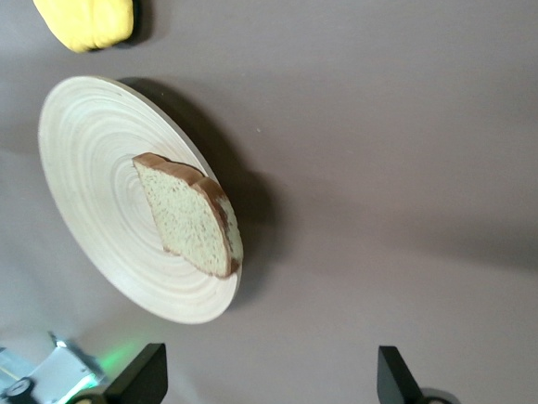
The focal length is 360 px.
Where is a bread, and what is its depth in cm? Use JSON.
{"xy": [190, 206], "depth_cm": 31.5}
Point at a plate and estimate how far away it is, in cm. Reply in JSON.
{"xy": [97, 123], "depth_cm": 36.3}
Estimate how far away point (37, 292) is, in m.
0.77
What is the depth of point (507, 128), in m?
0.22
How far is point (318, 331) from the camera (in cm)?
39.1
